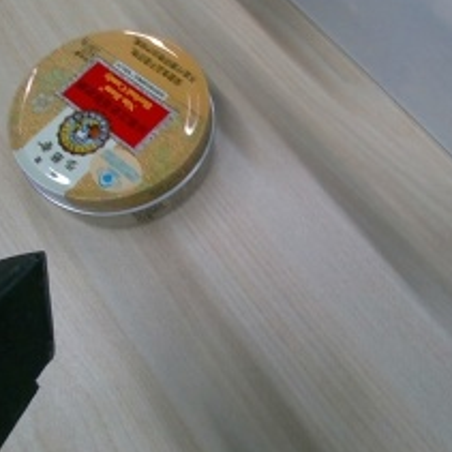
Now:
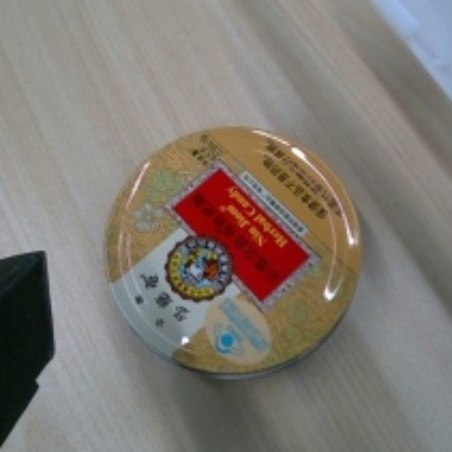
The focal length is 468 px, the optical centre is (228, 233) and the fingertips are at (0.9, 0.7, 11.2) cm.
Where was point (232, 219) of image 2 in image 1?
[108, 95]
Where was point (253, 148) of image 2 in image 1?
[124, 44]
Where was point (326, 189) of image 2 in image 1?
[181, 65]
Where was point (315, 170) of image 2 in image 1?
[172, 53]
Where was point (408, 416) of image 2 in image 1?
[271, 238]
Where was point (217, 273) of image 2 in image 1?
[98, 133]
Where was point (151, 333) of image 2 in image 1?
[47, 181]
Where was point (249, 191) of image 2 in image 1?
[121, 74]
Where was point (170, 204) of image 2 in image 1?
[59, 91]
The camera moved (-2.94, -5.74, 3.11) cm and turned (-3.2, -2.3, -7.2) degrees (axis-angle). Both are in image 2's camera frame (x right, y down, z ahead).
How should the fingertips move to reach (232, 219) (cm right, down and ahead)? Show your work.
Match in image 1: (108, 95)
Lens distortion: small
With the camera's turn undone = (108, 95) rotated by (3.2, 2.3, 7.2) degrees = (146, 54)
Parallax in y = 54 - 219 = -165 px
Pixels from centre = 54 - 233 = -179 px
Depth = (focal length × move down - pixels from centre × move ahead) / parallax = (468 × (-5.74) - (-179) × 3.11) / (-165) = (-2686.32 - (-556.69)) / (-165) = -2129.63 / (-165) = 12.9 cm
Right of the camera = (x - centre x) × depth / focal length = (232 - 228) × 12.9 / 468 = 0.1 cm
Down from the camera = (y - centre y) × depth / focal length = (219 - 233) × 12.9 / 468 = -0.4 cm
Offset = (right, down, depth) - fingertips = (0.1, -0.4, 12.9) - (0.9, 0.7, 11.2) = (-0.8, -1.1, 1.7) cm
Would closing now pinch that exact spot? no
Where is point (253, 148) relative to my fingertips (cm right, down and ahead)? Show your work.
Match in image 1: (124, 44)
Lens distortion: small
With the camera's turn undone = (124, 44) rotated by (3.2, 2.3, 7.2) degrees = (168, 4)
Parallax in y = 4 - 148 = -144 px
Pixels from centre = 4 - 233 = -229 px
Depth = (focal length × move down - pixels from centre × move ahead) / parallax = (468 × (-5.74) - (-229) × 3.11) / (-144) = (-2686.32 - (-712.19)) / (-144) = -1974.13 / (-144) = 13.7 cm
Right of the camera = (x - centre x) × depth / focal length = (253 - 228) × 13.7 / 468 = 0.7 cm
Down from the camera = (y - centre y) × depth / focal length = (148 - 233) × 13.7 / 468 = -2.5 cm
Offset = (right, down, depth) - fingertips = (0.7, -2.5, 13.7) - (0.9, 0.7, 11.2) = (-0.2, -3.2, 2.5) cm
Would closing now pinch that exact spot? no
